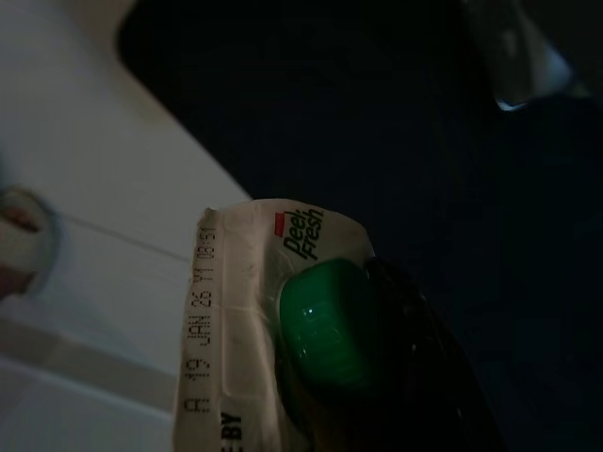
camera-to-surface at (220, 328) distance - 7.3 cm
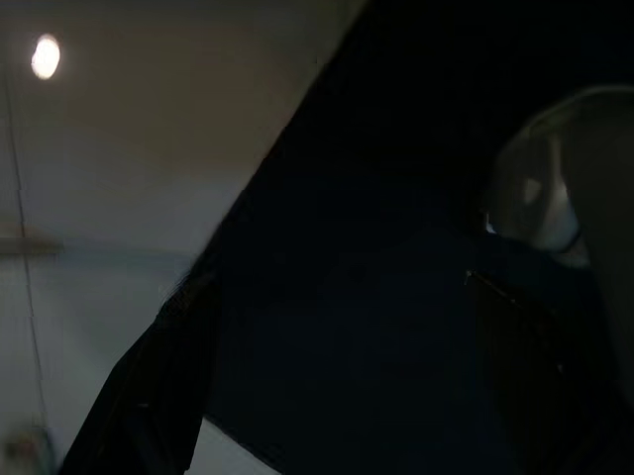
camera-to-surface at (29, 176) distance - 77.6 cm
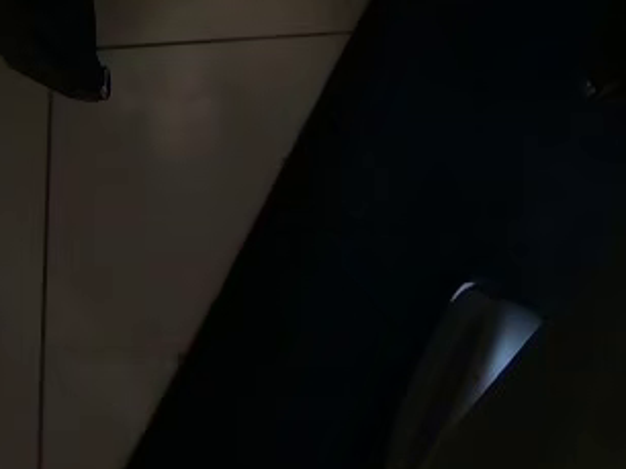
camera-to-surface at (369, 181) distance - 66.4 cm
